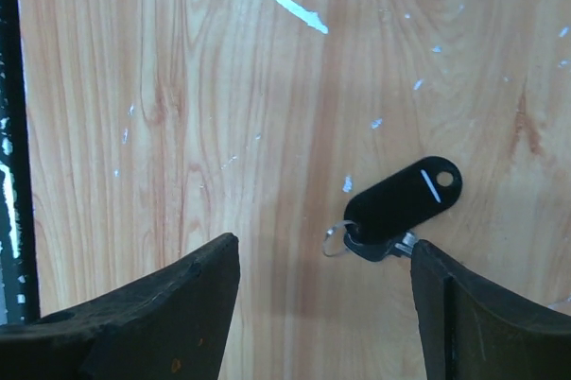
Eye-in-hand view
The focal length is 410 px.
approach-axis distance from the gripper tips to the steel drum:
Steel drum not visible
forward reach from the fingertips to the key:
19 mm
